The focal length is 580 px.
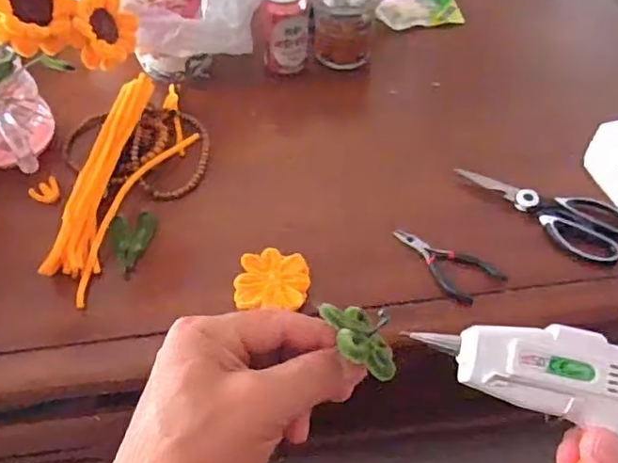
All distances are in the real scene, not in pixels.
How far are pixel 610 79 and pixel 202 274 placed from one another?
2.413 ft

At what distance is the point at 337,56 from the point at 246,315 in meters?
0.663

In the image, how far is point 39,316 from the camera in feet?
2.485

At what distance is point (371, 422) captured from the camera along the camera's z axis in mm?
934

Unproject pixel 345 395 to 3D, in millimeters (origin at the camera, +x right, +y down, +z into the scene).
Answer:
(19, 85, 299)

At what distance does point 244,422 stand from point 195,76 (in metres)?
0.716

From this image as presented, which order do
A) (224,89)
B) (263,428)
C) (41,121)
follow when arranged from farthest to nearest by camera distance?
(224,89)
(41,121)
(263,428)

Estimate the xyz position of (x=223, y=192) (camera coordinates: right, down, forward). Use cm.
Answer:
(-13.8, -6.2, 93.7)

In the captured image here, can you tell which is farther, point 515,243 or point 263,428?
point 515,243

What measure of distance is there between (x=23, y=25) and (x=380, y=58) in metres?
0.568

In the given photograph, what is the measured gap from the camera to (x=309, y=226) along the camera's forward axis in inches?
38.89

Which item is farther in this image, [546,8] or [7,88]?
[546,8]

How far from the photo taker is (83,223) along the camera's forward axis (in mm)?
663

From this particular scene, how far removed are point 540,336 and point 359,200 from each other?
0.750 meters

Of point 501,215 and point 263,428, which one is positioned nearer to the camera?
point 263,428

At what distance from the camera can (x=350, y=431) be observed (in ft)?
3.059

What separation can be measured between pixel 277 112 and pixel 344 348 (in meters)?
0.719

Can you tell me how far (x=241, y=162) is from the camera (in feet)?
3.089

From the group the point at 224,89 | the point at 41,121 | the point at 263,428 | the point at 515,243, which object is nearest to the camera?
the point at 263,428

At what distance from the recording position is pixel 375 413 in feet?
3.072

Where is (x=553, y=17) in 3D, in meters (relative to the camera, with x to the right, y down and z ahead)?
(0.422, -0.369, 1.066)

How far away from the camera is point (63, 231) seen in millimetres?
649

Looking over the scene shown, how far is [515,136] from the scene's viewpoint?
991mm
